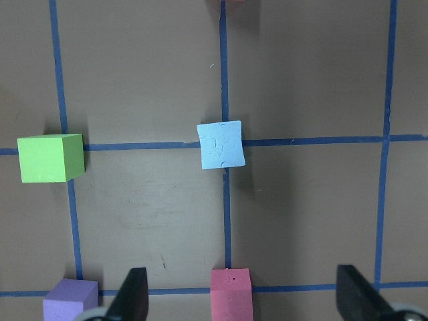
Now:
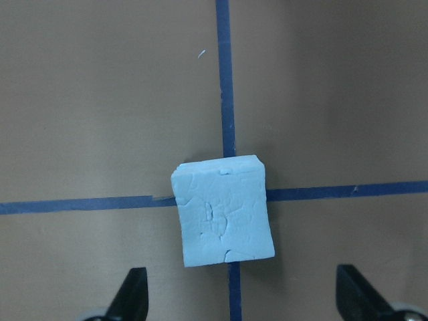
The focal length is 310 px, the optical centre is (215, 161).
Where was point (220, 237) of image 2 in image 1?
[219, 155]
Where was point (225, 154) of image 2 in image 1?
[222, 120]
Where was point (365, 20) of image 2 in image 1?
[297, 50]
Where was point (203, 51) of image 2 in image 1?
[212, 64]
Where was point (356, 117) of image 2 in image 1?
[293, 101]
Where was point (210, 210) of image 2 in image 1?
[215, 142]
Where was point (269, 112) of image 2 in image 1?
[247, 97]
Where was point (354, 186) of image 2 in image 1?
[292, 139]
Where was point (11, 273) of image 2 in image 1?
[103, 183]
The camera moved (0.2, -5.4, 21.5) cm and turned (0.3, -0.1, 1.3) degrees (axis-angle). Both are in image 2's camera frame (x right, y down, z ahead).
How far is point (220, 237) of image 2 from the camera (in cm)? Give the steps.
Same point in image 1: (219, 155)
Lens distortion: small
Without the rotation = (219, 155) rotated by (-0.3, 0.1, -1.3) degrees = (219, 157)
Disparity in y = 157 - 237 = -80 px
Pixels from centre = 157 - 161 = -4 px
Depth = (focal length × move down - pixels from centre × move ahead) / disparity = (310 × (-5.4) - (-4) × 21.5) / (-80) = (-1674 - (-86)) / (-80) = -1588 / (-80) = 19.9 cm
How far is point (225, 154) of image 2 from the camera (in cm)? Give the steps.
Same point in image 1: (222, 120)
Lens distortion: small
Without the rotation = (222, 120) rotated by (-0.3, 0.1, -1.3) degrees = (222, 121)
Disparity in y = 121 - 154 = -33 px
Pixels from centre = 121 - 161 = -40 px
Depth = (focal length × move down - pixels from centre × move ahead) / disparity = (310 × (-5.4) - (-40) × 21.5) / (-33) = (-1674 - (-860)) / (-33) = -814 / (-33) = 24.7 cm
